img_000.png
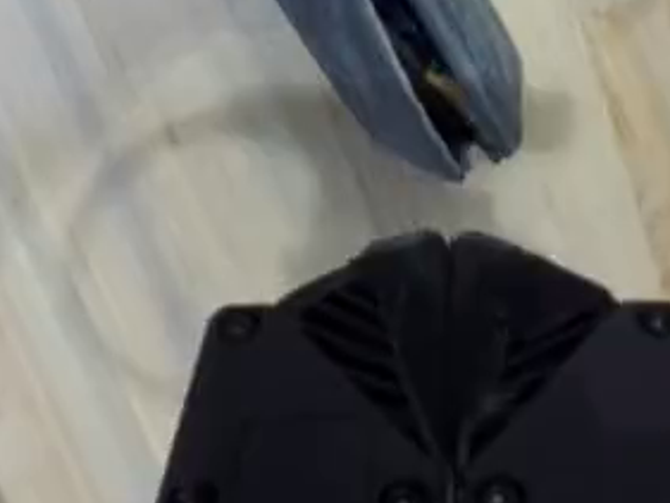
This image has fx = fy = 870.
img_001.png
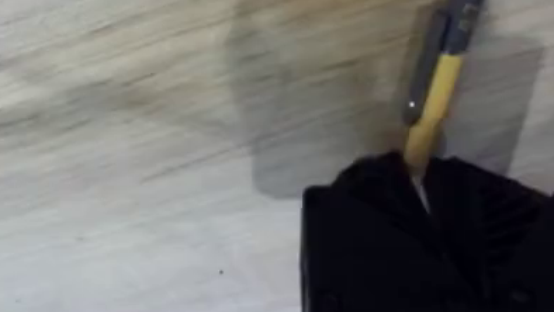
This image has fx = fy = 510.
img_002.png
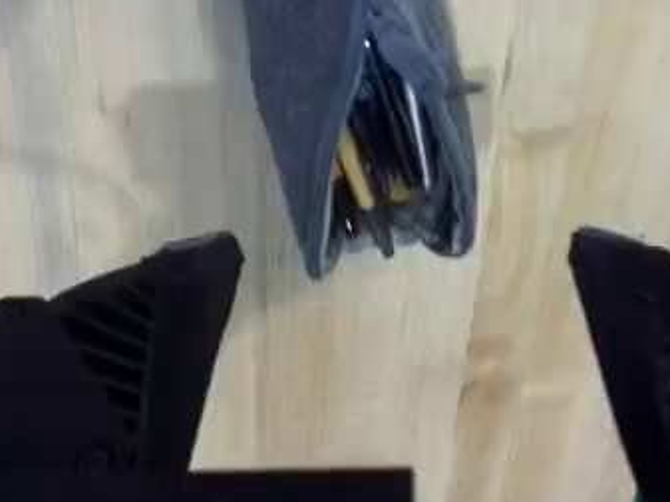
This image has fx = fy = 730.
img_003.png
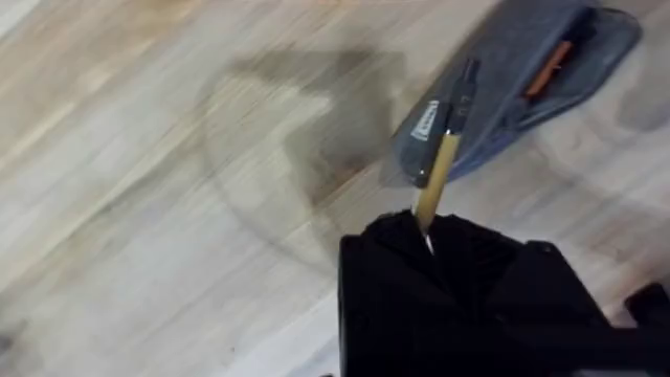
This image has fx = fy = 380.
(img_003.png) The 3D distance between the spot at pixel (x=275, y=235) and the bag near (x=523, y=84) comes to 27.9 centimeters.
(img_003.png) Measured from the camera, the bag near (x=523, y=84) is 30.4 centimeters away.
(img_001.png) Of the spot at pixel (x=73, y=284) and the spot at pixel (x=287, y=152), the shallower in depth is the spot at pixel (x=287, y=152).
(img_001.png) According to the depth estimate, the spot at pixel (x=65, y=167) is 20.0 centimeters from the camera.
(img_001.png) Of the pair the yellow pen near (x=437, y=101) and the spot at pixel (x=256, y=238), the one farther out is the spot at pixel (x=256, y=238).
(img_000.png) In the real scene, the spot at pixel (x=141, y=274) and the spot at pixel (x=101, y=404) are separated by 7.0 centimeters, point to point.
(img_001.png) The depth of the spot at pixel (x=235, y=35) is 17.0 centimeters.
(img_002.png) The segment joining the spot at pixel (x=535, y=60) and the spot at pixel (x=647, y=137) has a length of 9.3 centimeters.
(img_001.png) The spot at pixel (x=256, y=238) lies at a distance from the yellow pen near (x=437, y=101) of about 9.7 centimeters.
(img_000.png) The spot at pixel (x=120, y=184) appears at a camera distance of 43.9 centimeters.
